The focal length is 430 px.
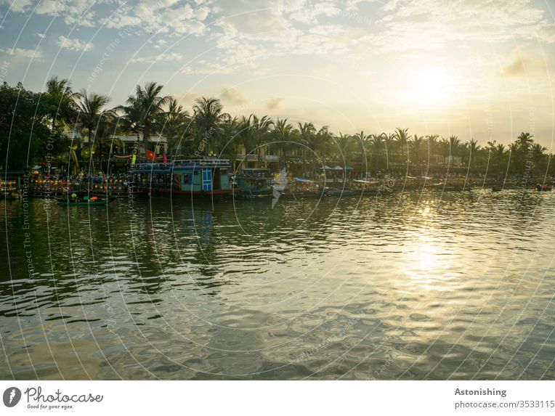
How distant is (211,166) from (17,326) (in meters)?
45.9

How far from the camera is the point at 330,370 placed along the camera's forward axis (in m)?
9.39

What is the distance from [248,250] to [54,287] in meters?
9.86

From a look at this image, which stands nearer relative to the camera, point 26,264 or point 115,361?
point 115,361

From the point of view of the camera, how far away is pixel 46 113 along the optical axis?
6039 centimetres

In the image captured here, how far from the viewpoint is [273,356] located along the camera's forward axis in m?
10.1

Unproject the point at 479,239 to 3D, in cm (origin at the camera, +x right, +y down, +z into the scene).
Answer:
(1283, 203, 2746)

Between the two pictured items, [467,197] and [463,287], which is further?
[467,197]

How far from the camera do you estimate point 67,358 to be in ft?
32.4

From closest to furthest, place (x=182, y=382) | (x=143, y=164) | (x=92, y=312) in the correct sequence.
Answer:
(x=182, y=382)
(x=92, y=312)
(x=143, y=164)

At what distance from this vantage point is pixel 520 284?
16.5m

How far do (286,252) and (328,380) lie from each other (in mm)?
13883

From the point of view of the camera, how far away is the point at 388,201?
62134mm

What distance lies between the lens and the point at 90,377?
29.6ft

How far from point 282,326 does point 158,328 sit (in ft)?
11.0

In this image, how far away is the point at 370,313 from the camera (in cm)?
1301

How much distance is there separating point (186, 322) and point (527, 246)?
2125cm

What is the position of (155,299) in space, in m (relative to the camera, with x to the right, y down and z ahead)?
(-4.04, 3.04, 14.35)

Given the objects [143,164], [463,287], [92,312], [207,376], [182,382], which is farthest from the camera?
[143,164]

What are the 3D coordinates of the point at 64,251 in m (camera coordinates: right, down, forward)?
(-11.07, 2.26, 22.47)

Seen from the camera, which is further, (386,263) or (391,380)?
(386,263)

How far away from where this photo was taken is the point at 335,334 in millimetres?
11393

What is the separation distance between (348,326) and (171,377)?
5093mm
